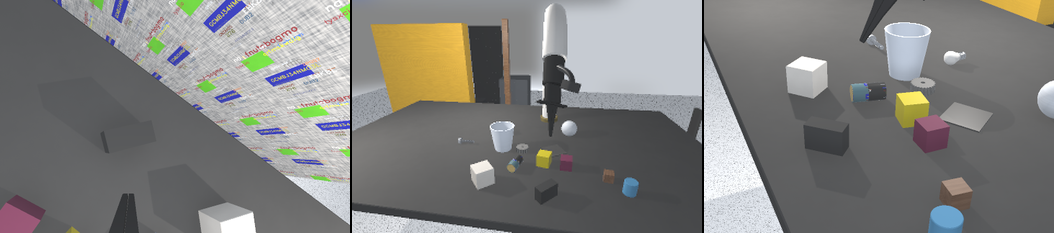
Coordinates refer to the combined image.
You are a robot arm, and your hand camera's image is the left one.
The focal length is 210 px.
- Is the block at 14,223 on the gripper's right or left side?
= left
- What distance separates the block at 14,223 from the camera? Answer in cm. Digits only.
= 21.5
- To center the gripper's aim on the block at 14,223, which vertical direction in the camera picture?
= down
